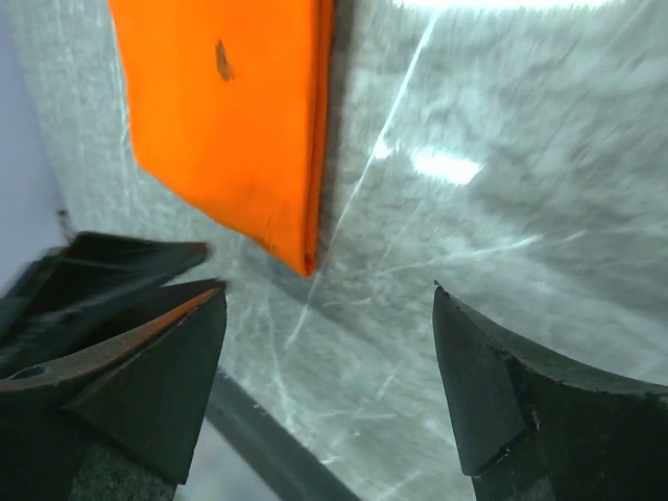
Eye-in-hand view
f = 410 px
### Would a 6 cm advance of the TCP along its approach vector fall short of the orange cloth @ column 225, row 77?
A: Yes
B: No
A

### How far should the hand move laterally to line up with the orange cloth?
A: left by 6.1 cm
B: right by 6.1 cm
A

